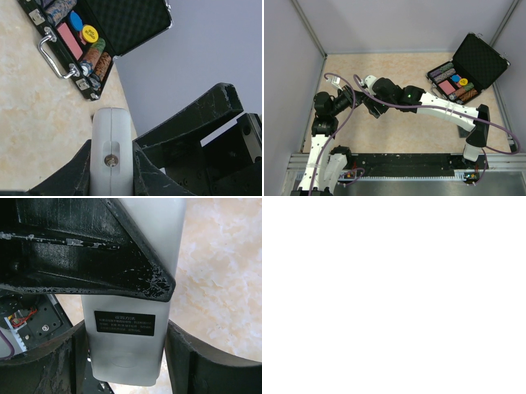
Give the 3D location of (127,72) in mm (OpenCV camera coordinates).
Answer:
(-17, -94, 955)

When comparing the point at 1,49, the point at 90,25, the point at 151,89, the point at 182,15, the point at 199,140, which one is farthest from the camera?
the point at 151,89

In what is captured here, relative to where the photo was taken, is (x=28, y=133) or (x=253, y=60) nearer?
(x=28, y=133)

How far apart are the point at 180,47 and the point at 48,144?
0.573m

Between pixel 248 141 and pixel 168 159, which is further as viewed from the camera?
pixel 168 159

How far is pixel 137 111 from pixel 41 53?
48.4 cm

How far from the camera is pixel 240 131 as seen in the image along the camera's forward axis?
0.170 metres

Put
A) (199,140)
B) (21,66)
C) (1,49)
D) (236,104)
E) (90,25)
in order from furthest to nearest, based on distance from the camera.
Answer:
1. (90,25)
2. (21,66)
3. (1,49)
4. (199,140)
5. (236,104)

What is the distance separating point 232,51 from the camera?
32.65 inches

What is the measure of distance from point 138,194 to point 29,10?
1.766ft

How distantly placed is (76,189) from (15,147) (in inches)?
15.19

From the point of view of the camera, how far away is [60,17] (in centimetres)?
58.1

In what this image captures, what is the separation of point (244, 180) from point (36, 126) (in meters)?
0.408

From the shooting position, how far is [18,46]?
0.492 metres

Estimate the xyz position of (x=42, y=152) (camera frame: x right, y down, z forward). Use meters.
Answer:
(-0.169, 0.103, 0.470)

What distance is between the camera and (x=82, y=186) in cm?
8.2

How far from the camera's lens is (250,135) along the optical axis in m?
0.160

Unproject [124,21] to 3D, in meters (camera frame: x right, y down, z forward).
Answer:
(-0.019, -0.228, 0.780)

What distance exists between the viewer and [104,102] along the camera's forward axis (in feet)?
2.477

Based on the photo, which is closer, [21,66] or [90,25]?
[21,66]

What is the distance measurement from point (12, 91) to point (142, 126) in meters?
0.581

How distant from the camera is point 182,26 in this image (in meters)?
0.874

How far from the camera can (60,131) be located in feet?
1.756
